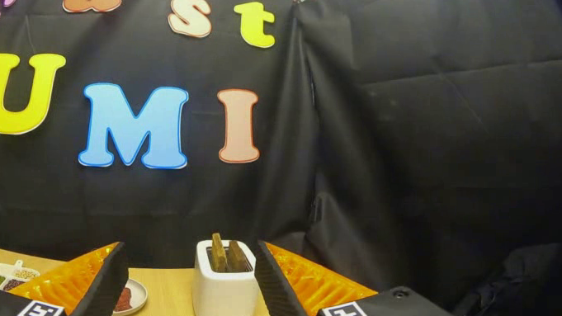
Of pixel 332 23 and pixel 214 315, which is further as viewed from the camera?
pixel 332 23

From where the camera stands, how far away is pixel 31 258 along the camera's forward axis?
482 millimetres

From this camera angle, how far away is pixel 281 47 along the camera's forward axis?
112.9cm

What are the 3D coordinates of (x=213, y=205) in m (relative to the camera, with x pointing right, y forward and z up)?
(-0.236, 0.921, -0.199)

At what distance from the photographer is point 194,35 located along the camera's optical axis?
904 millimetres

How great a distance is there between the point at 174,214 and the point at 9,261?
606mm

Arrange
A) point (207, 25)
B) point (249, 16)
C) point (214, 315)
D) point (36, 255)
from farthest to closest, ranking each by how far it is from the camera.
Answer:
point (249, 16) → point (207, 25) → point (36, 255) → point (214, 315)

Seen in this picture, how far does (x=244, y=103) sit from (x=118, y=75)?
1.607ft

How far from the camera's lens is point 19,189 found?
533mm

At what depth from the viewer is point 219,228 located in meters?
0.934

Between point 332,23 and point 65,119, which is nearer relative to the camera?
point 65,119

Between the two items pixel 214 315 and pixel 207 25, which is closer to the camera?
pixel 214 315

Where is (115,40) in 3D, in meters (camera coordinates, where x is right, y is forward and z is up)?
(-0.569, 0.728, 0.491)

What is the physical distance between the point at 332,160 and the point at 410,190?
1.195 feet

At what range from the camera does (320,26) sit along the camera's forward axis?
3.821 ft

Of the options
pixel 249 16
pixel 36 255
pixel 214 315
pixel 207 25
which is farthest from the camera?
pixel 249 16

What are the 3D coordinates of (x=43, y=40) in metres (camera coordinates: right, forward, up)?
(-0.816, 0.565, 0.483)

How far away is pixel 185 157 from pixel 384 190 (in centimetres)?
71.5

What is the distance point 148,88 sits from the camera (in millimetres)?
801

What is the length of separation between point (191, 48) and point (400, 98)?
2.669 ft

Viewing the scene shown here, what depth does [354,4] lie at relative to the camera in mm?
1056

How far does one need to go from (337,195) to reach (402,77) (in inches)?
21.88

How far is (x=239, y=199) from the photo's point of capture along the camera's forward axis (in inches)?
38.54
